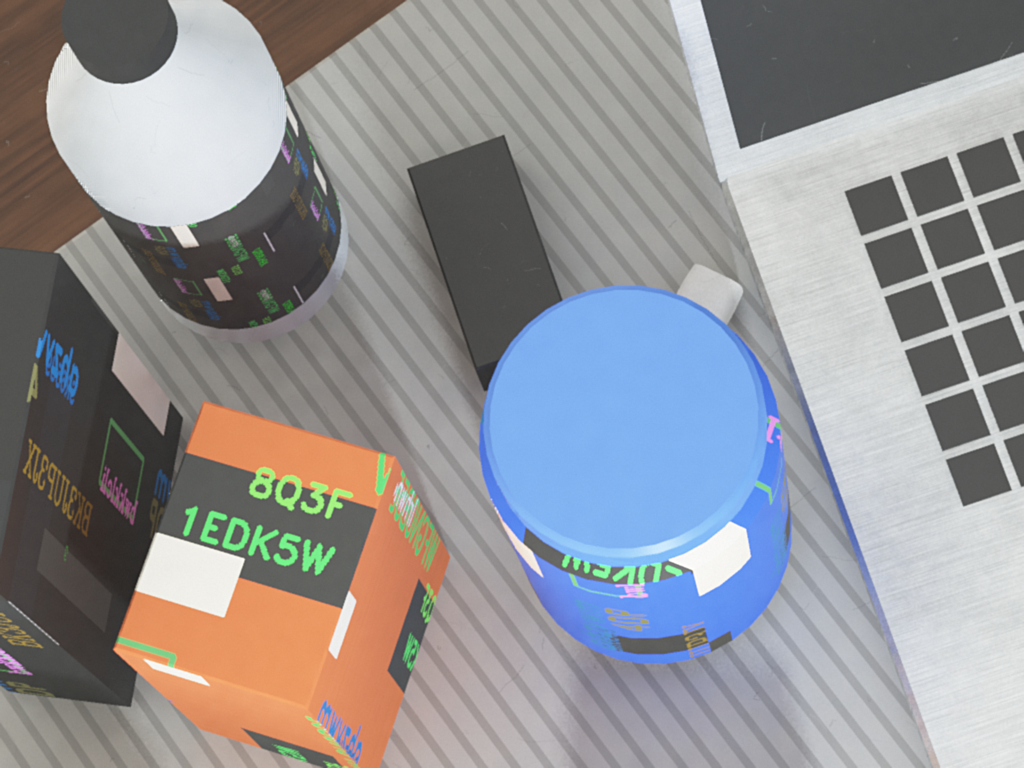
From the jar seen at <639, 473> to the bottle seen at <198, 163> it is 6.2 inches.
The jar seen at <639, 473> lies at roughly 35.5 inches from the camera.
The box seen at <485, 247> lies at roughly 41.1 inches from the camera.
Measured from the camera, the bottle seen at <198, 163> is 36.7 inches away.
The estimated depth of the spot at pixel <508, 417> from the camera is 35.8 inches.
The spot at pixel <313, 668> is at a depth of 35.8 inches.
In this image, the depth of the spot at pixel <1021, 179> is roughly 41.0 inches.
The estimated depth of the spot at pixel <985, 56> from the camera is 41.1 inches.
